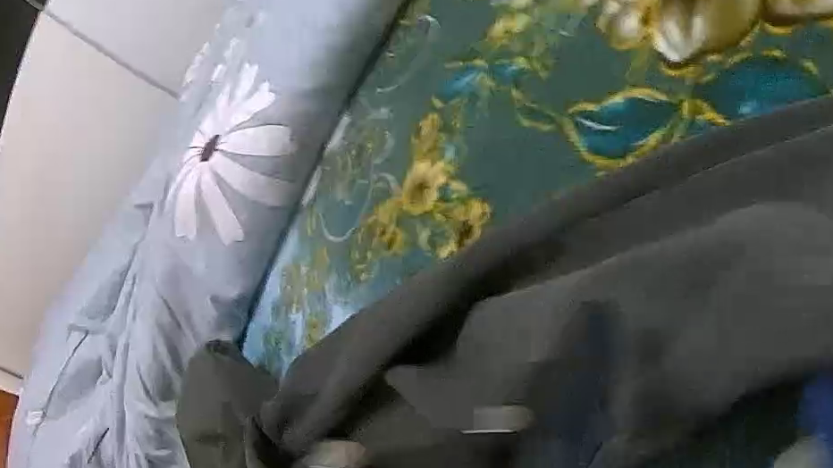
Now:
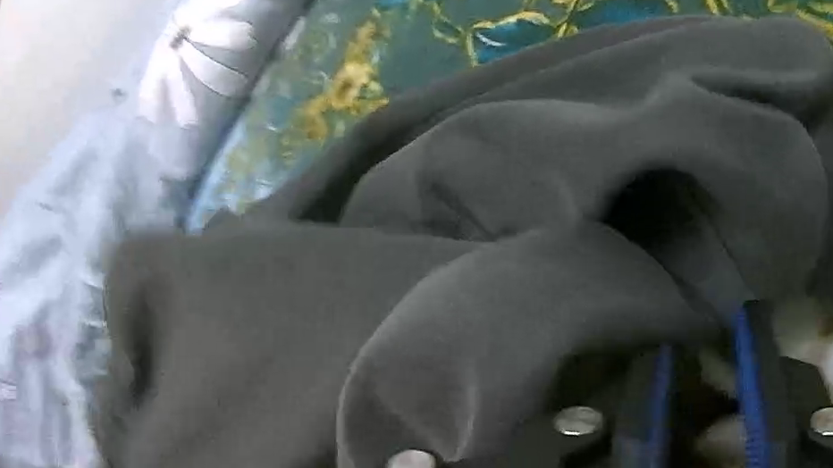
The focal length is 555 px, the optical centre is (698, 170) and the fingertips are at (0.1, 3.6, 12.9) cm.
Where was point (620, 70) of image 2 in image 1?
[799, 171]
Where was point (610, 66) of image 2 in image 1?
[788, 169]
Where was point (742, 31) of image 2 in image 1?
out of view
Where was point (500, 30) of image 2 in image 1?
[607, 112]
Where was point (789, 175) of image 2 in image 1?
out of view
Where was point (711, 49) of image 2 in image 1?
out of view
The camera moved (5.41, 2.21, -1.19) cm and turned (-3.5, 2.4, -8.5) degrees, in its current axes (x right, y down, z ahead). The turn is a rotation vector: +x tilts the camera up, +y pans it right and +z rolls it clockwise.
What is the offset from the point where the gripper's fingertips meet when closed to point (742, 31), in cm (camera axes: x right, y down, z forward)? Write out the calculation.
In image 1: out of view, so can't triangulate
Depth ≈ 16.7 cm
Right of the camera = (x - centre x) * depth / focal length = (742 - 698) * 16.7 / 555 = 1.3 cm
Down from the camera = (y - centre y) * depth / focal length = (31 - 170) * 16.7 / 555 = -4.2 cm
Offset = (right, down, depth) - fingertips = (1.3, -4.2, 16.7) - (0.1, 3.6, 12.9) = (1.2, -7.8, 3.8) cm
Would closing now pinch that exact spot? no
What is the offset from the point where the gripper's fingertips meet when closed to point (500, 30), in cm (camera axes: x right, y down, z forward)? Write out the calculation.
In image 1: (607, 112)
Lens distortion: too large to triangulate
Depth ≈ 27.0 cm
Right of the camera ≈ -10.3 cm
Down from the camera ≈ -7.3 cm
Offset = (right, down, depth) - fingertips = (-10.3, -7.3, 27.0) - (0.1, 3.6, 12.9) = (-10.4, -10.9, 14.1) cm
Would closing now pinch that exact spot? no
